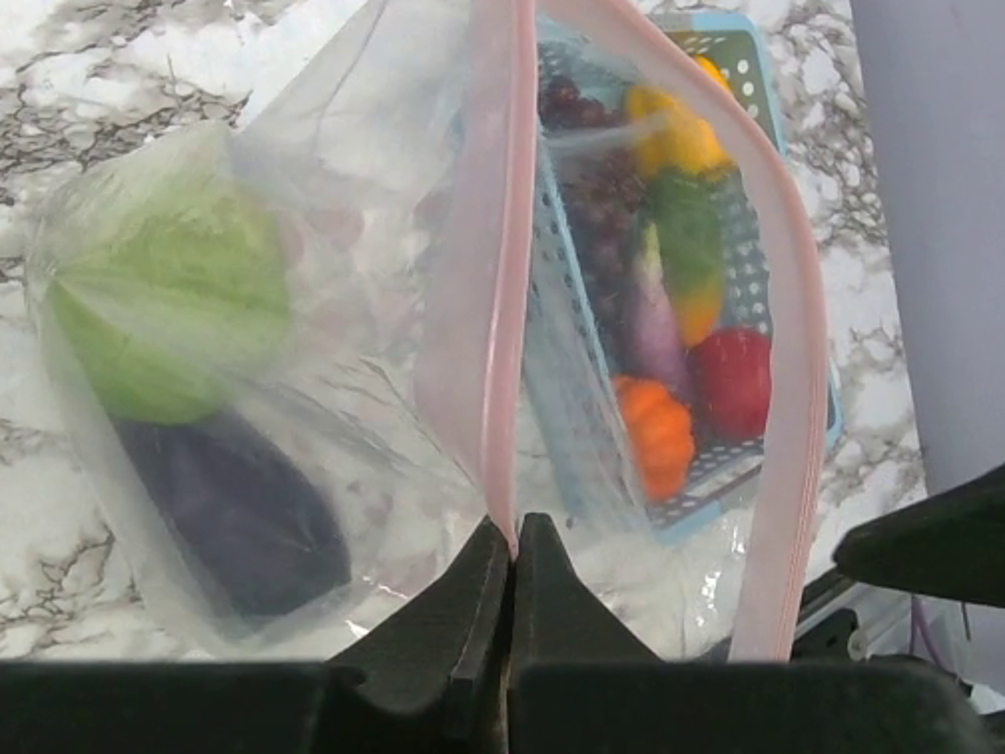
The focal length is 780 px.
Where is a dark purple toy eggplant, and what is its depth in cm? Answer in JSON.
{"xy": [254, 529], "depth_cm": 37.9}
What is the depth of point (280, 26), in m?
0.408
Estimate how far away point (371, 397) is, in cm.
39.4
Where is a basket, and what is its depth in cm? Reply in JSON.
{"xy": [718, 475], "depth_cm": 51.2}
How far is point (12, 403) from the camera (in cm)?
33.7
